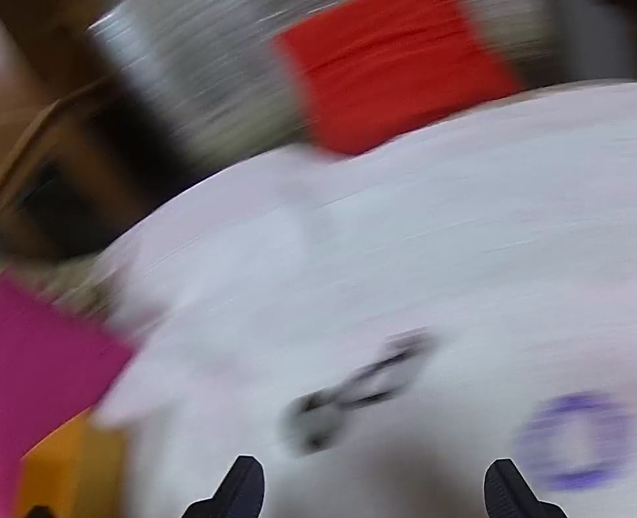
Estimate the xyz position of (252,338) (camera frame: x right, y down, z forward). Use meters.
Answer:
(-0.067, 0.077, 0.394)

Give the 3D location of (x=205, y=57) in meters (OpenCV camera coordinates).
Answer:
(-0.289, -0.517, 0.900)

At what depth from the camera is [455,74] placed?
690mm

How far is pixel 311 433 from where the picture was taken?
0.269m

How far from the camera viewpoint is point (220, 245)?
0.598 m

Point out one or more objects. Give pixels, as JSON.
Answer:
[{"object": "purple bracelet", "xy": [578, 442]}]

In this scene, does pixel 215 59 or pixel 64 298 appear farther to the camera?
pixel 215 59

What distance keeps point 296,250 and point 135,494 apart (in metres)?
0.320

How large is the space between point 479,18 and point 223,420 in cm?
96.1

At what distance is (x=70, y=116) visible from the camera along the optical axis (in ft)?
2.618

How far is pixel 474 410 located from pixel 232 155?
39.11 inches

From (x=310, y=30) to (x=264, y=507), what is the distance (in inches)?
35.35

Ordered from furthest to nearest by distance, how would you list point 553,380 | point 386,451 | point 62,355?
point 62,355 > point 386,451 > point 553,380

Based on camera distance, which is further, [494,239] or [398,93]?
[398,93]

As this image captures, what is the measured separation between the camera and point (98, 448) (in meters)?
0.330

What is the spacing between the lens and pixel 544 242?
282mm

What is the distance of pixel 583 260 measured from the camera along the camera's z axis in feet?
0.811

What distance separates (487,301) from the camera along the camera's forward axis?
26.7cm
